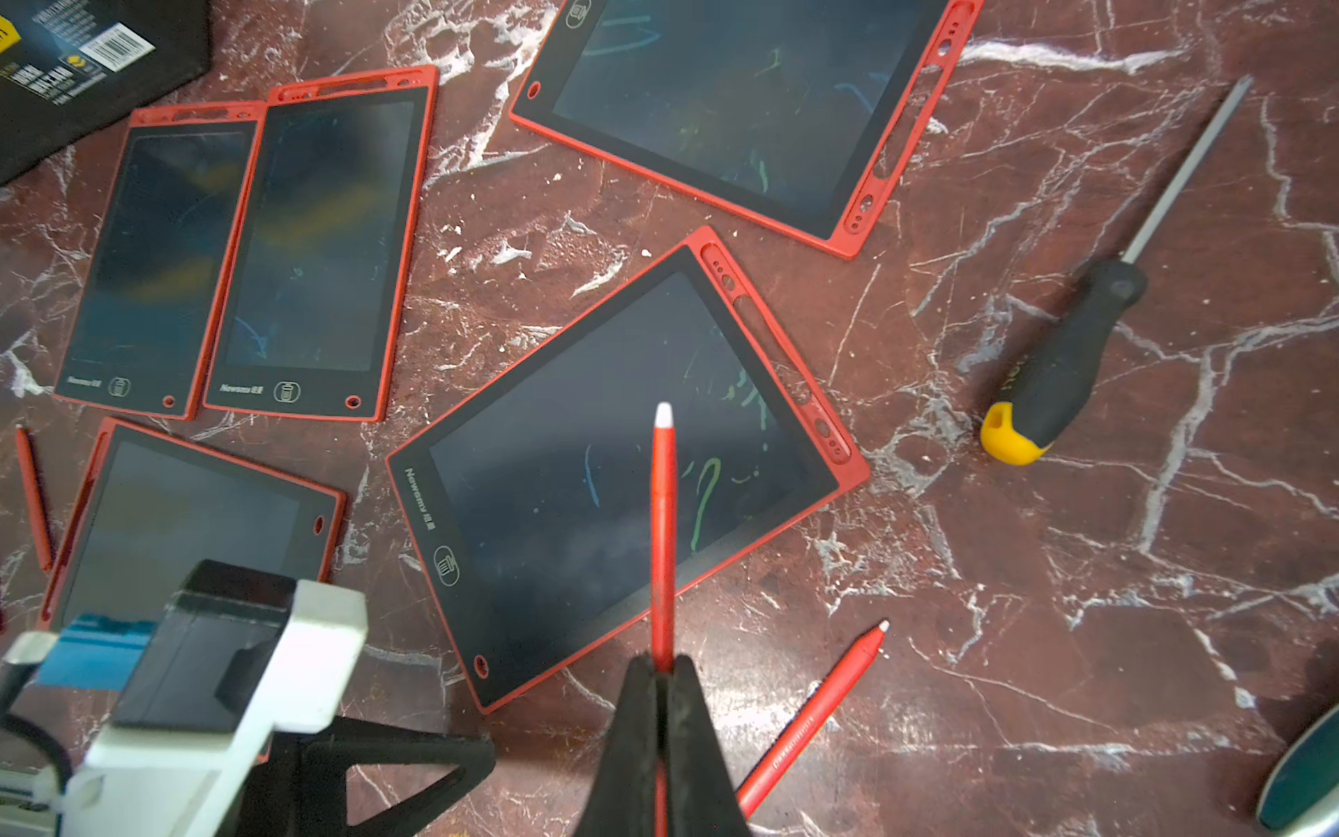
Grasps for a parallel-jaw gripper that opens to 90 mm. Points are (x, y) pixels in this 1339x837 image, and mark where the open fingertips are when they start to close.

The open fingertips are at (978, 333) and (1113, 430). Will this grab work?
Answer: Yes

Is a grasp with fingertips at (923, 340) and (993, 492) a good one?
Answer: No

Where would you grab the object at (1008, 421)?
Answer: [[997, 335], [1106, 405]]

